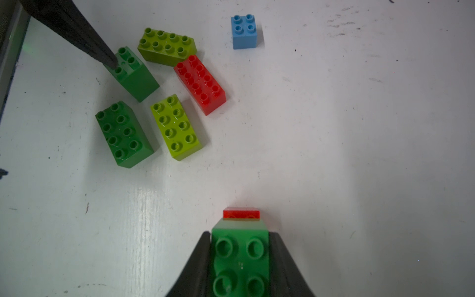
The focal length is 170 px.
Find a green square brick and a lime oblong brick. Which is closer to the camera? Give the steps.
Green square brick: at (240, 262), depth ~ 8.3 cm
Lime oblong brick: at (176, 127), depth ~ 18.2 cm
Comparison: 8.3 < 18.2
Closer to the camera: green square brick
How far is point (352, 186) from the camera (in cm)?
18.7
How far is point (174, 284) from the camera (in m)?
0.062
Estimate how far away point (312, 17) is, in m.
0.247
